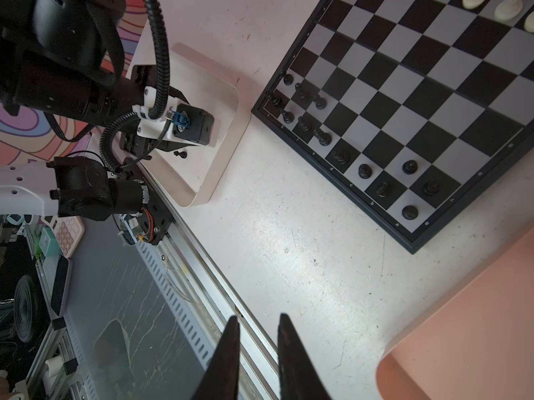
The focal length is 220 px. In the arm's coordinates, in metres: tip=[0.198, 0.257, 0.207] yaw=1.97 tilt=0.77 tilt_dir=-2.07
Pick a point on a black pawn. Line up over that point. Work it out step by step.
Black pawn: at (411, 213)
Spot straight below the gripper: (342, 261)
Offset right in the picture ≈ 0.069 m
Offset up in the picture ≈ 0.050 m
Picture right, in the arm's axes = (cos(yaw), sin(yaw)) = (cos(1.97), sin(1.97)) = (-0.389, 0.921)
Picture up, in the arm's axes = (-sin(yaw), cos(yaw)) = (-0.921, -0.389)
Move = offset right · picture right + offset up · picture up = 0.069 · (-0.389, 0.921) + 0.050 · (-0.921, -0.389) = (-0.073, 0.044) m
New position = tip + move = (0.198, 0.257) + (-0.073, 0.044) = (0.125, 0.301) m
Distance to move = √((-0.073)² + 0.044²) = 0.085 m
Lined up before the move (within 0.02 m)? 0.085 ≥ 0.02, so no
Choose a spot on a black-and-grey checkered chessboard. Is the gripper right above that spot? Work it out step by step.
Black-and-grey checkered chessboard: at (444, 89)
Spot straight below the gripper: (342, 261)
Offset right in the picture ≈ 0.101 m
Offset up in the picture ≈ 0.154 m
Picture right, in the arm's axes = (cos(yaw), sin(yaw)) = (cos(1.97), sin(1.97)) = (-0.389, 0.921)
Picture up, in the arm's axes = (-sin(yaw), cos(yaw)) = (-0.921, -0.389)
Move = offset right · picture right + offset up · picture up = 0.101 · (-0.389, 0.921) + 0.154 · (-0.921, -0.389) = (-0.181, 0.033) m
New position = tip + move = (0.198, 0.257) + (-0.181, 0.033) = (0.017, 0.290) m
Distance to move = √((-0.181)² + 0.033²) = 0.184 m
Lined up (within 0.02 m)? 0.184 ≥ 0.02, so no
